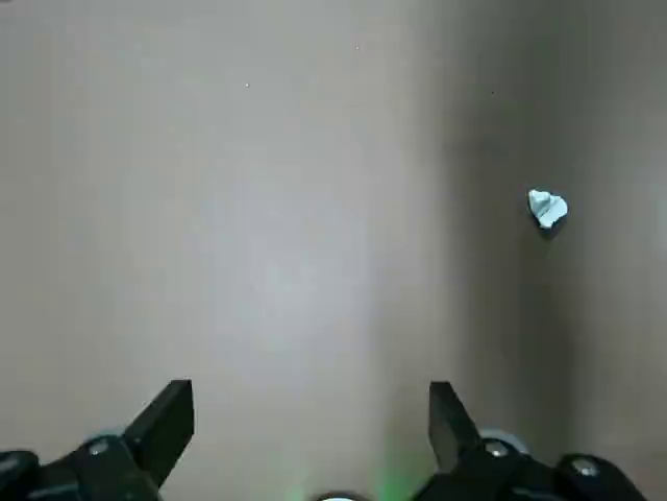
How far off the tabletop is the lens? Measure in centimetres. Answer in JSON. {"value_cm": 58.9}
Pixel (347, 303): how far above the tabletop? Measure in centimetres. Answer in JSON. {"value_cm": 0.0}
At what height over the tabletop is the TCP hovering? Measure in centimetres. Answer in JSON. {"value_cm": 44.9}
